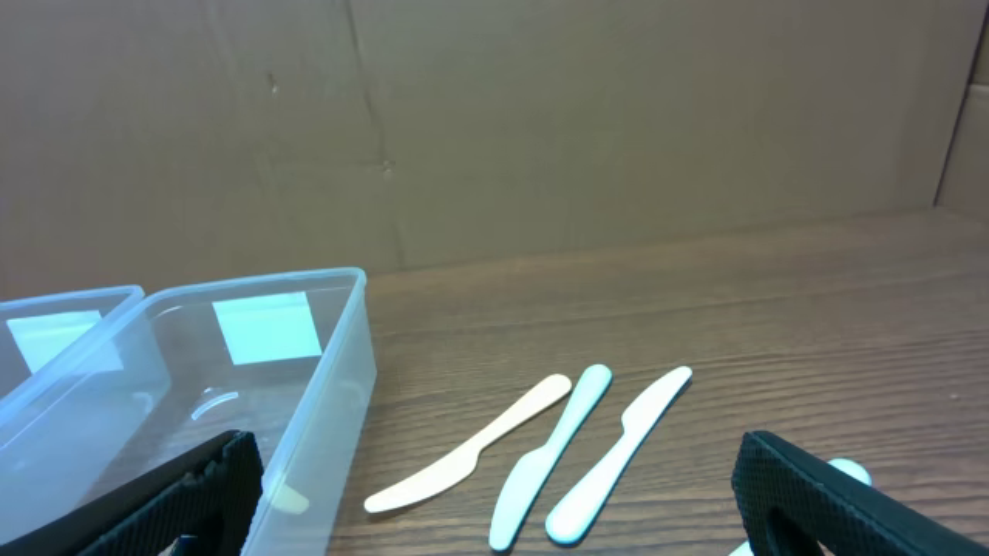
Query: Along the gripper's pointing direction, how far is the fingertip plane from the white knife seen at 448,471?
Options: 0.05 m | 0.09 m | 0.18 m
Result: 0.18 m
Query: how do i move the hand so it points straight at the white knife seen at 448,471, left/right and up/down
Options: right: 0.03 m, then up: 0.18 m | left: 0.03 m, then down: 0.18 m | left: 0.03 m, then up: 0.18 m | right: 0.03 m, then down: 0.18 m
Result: left: 0.03 m, then down: 0.18 m
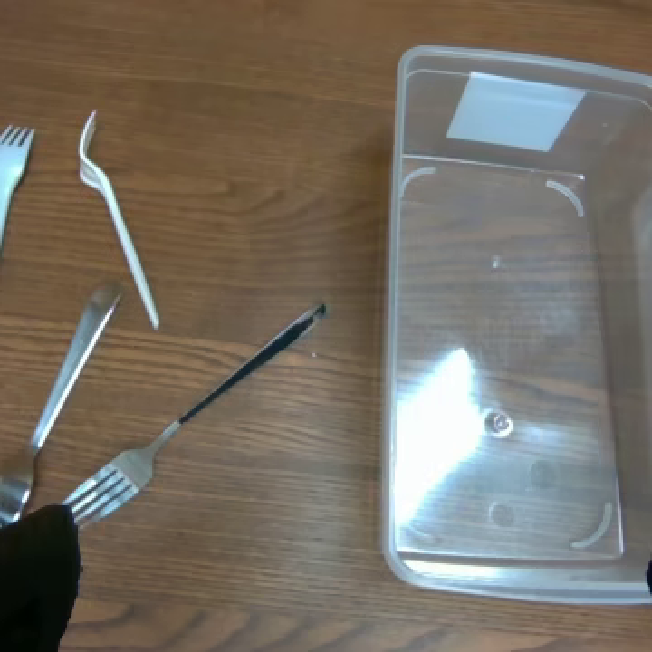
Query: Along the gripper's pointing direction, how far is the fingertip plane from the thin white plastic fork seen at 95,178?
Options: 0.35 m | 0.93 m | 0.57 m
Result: 0.35 m
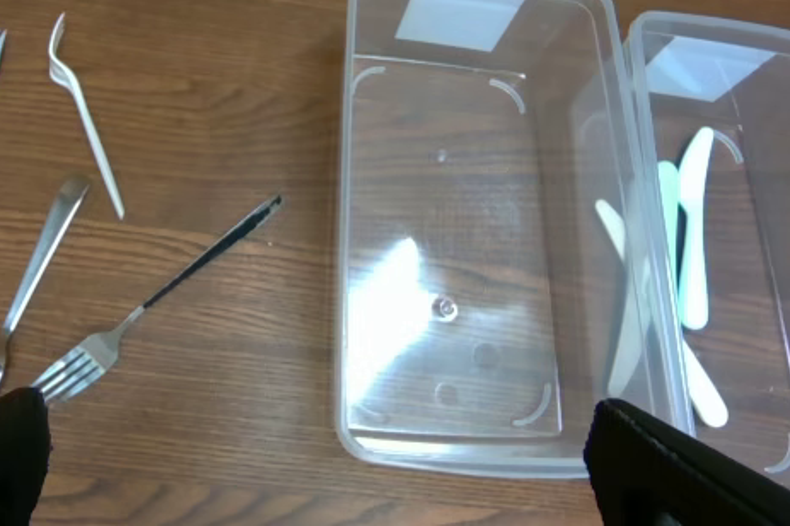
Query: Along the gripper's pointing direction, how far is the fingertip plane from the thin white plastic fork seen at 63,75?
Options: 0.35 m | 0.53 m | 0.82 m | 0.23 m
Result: 0.35 m
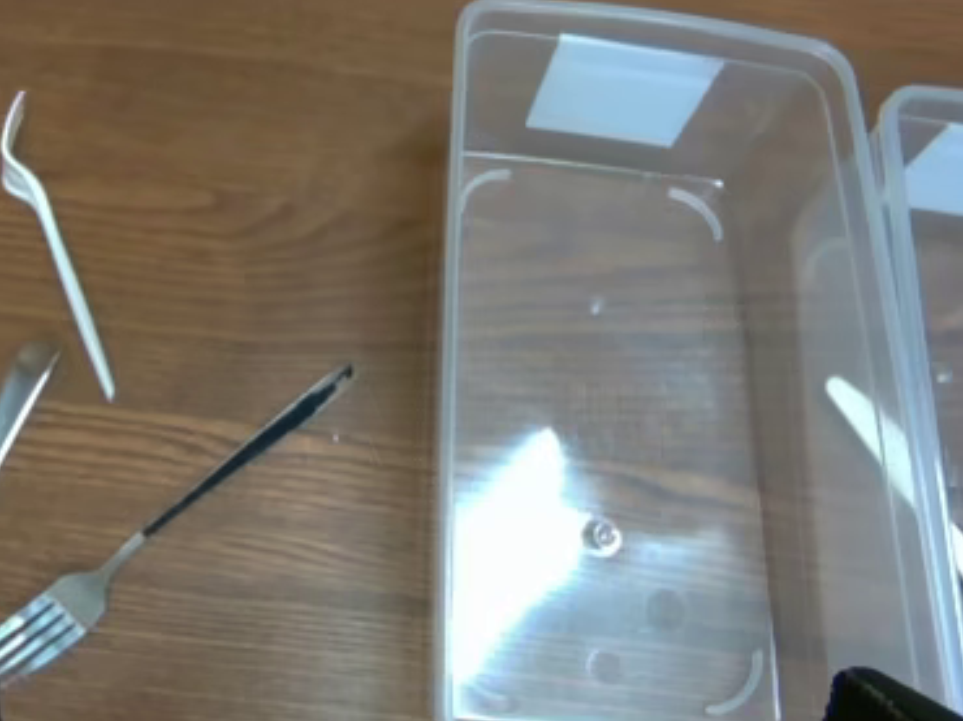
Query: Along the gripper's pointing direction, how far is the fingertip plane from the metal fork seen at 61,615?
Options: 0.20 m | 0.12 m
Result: 0.20 m
